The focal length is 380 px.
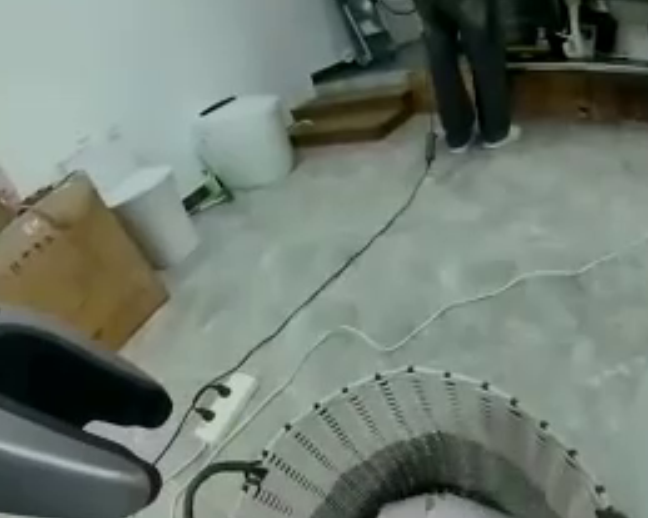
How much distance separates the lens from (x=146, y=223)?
1855mm

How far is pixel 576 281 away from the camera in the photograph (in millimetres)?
974

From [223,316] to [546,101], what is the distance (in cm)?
216.1

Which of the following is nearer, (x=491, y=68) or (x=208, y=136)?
(x=491, y=68)

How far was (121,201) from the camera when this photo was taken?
1787 mm

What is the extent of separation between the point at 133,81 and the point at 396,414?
2.511m

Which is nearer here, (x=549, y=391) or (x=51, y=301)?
(x=549, y=391)

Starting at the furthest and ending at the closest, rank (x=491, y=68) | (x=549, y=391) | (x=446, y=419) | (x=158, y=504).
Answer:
(x=491, y=68)
(x=158, y=504)
(x=549, y=391)
(x=446, y=419)

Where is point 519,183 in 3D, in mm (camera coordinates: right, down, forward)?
(807, -358, 1533)

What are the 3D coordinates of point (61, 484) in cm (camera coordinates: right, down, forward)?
(-9.4, 6.8, 10.4)

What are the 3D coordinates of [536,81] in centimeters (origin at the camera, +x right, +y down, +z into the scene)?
(118.6, -112.8, 207.5)

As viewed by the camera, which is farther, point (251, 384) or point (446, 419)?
point (251, 384)

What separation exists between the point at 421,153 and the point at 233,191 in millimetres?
1216

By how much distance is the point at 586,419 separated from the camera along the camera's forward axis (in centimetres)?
63.6

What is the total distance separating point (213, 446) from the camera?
37.16 inches

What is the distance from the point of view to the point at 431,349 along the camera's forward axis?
3.143 feet

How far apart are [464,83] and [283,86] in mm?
1696

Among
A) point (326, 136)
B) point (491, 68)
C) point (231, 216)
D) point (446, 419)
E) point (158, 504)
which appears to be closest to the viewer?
point (446, 419)

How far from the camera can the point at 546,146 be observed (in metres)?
1.769

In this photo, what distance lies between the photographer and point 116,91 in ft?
7.143

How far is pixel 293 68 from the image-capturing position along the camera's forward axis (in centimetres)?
319.4

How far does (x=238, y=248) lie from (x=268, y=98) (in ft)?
3.493

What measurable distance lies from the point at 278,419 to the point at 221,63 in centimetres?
254.5
